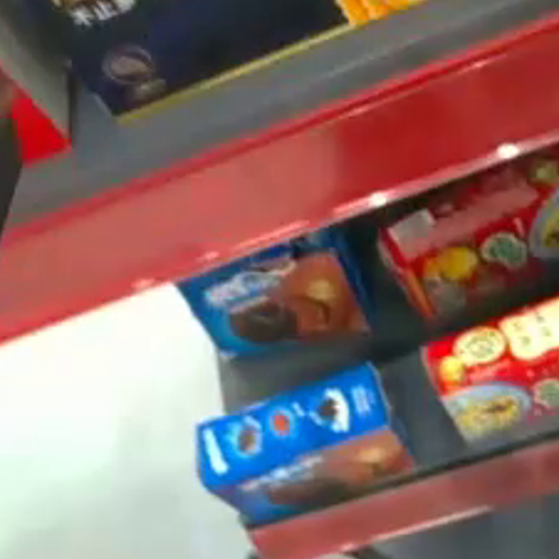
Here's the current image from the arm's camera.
length of the dark blue cracker box located at (295, 451) - 136 millimetres.
